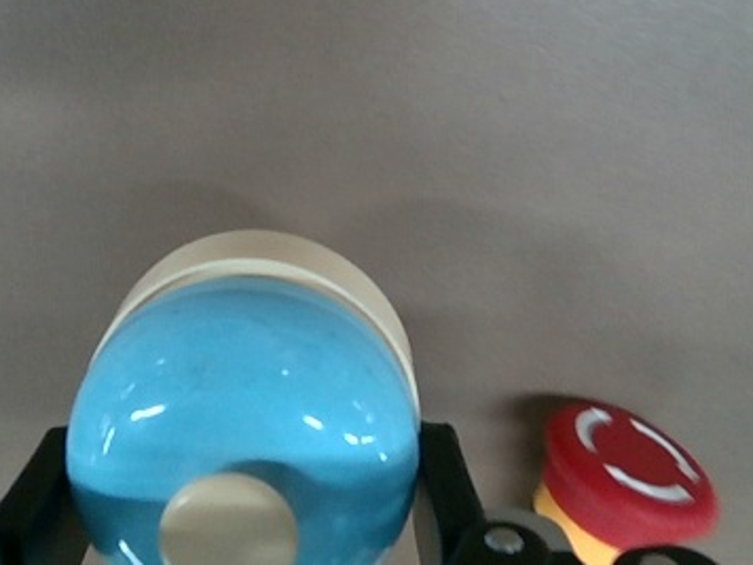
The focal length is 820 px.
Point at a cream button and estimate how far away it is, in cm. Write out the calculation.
Location: (237, 538)
Edge pixels: (159, 538), (297, 538)
Size in the image = 297 - 159 = 138 px
Real size ≈ 2.0 cm
Depth = focal length × real size / size in the image = 820 × 2.0 / 138 = 11.9 cm
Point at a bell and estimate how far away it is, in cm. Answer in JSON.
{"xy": [242, 447], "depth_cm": 12.0}
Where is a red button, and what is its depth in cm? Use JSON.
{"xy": [625, 466], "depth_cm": 17.8}
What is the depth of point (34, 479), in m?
0.135
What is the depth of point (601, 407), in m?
0.197
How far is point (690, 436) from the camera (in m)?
0.200
